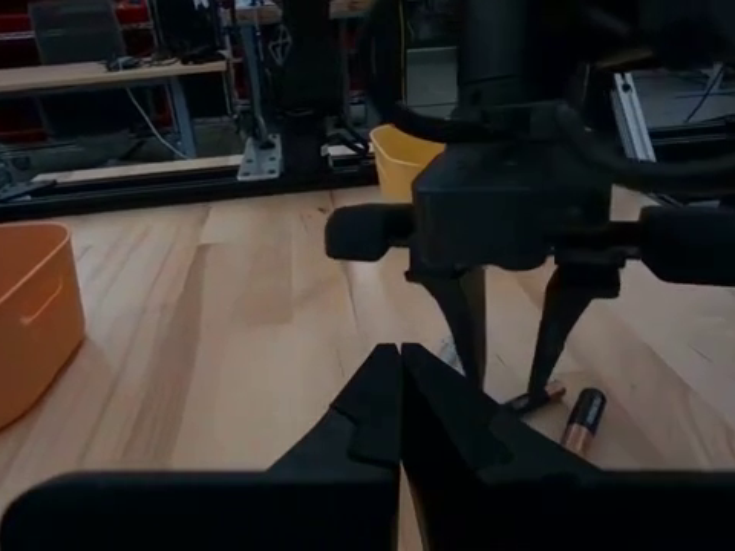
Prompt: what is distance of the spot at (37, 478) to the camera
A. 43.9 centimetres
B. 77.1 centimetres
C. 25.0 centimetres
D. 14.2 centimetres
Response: C

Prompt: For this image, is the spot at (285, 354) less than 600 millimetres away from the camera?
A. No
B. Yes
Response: B

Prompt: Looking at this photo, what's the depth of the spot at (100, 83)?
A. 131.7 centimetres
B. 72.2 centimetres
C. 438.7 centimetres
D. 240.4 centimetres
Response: D

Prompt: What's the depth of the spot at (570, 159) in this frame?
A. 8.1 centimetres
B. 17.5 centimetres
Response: B

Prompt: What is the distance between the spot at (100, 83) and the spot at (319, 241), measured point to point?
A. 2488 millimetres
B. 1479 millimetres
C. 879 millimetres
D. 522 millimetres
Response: A

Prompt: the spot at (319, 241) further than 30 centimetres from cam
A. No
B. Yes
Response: B

